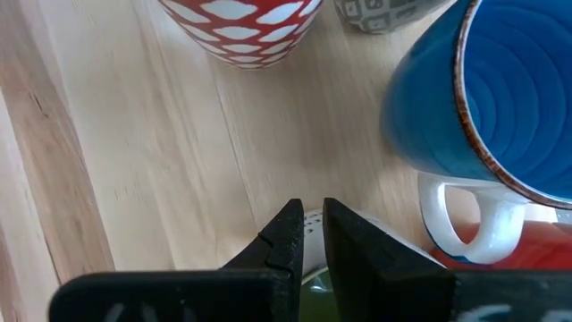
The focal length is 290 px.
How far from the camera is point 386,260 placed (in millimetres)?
63

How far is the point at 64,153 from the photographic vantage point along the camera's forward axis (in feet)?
0.719

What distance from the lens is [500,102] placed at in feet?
0.520

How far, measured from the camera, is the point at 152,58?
8.77 inches

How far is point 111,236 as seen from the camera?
22.3cm

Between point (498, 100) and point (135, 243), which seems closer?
point (498, 100)

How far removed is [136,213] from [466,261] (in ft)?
0.724

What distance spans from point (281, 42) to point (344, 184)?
0.327 feet

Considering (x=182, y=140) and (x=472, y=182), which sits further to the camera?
(x=182, y=140)

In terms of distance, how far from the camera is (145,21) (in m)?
0.222

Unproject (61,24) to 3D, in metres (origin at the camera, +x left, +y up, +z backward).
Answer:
(0.174, 0.104, -0.217)

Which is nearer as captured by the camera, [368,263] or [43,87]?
[368,263]

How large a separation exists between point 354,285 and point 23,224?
0.856 feet

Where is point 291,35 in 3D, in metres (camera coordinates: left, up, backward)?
(0.000, 0.055, -0.125)

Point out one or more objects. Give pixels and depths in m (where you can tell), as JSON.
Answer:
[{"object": "white handle", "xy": [465, 224], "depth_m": 0.196}, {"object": "blue mug", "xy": [483, 98]}]

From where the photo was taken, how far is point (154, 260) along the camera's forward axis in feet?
0.739

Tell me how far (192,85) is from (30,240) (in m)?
0.170

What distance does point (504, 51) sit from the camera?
0.470 ft
